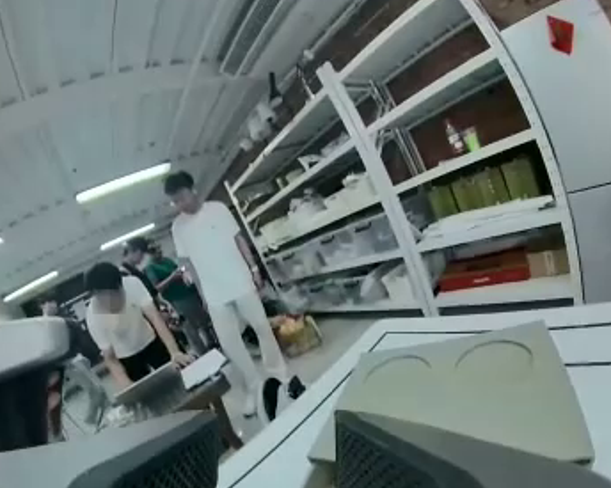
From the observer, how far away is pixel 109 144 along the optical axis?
2.645 metres

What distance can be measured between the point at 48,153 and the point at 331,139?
9.961ft

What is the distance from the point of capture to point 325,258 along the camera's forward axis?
8.580ft

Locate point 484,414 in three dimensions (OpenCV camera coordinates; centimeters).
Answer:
(16.5, 14.6, 19.2)

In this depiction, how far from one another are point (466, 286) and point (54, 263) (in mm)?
6433

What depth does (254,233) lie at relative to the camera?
11.613 ft

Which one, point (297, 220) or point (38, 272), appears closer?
point (297, 220)

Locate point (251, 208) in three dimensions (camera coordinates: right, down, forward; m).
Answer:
(-0.679, -0.457, 3.354)

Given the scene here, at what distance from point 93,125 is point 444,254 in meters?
3.651

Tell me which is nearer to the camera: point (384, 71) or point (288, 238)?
point (384, 71)

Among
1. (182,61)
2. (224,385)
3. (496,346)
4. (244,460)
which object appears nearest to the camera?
(496,346)

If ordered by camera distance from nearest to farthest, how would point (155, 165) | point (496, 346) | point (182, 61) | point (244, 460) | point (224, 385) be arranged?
point (496, 346), point (244, 460), point (224, 385), point (182, 61), point (155, 165)

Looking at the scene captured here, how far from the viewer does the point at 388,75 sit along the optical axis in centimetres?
211.6

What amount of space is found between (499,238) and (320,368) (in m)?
1.776

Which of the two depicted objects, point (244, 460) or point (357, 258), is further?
point (357, 258)

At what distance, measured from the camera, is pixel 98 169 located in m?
2.929

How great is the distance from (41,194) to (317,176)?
342.4 cm

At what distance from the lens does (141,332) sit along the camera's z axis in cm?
140.4

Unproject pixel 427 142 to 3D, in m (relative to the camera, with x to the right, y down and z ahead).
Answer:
(1.017, -0.854, 2.150)

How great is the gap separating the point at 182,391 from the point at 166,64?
2708 millimetres

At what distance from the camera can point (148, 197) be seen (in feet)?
15.514

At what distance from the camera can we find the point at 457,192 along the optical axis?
70.14 inches

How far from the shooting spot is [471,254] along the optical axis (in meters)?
2.120
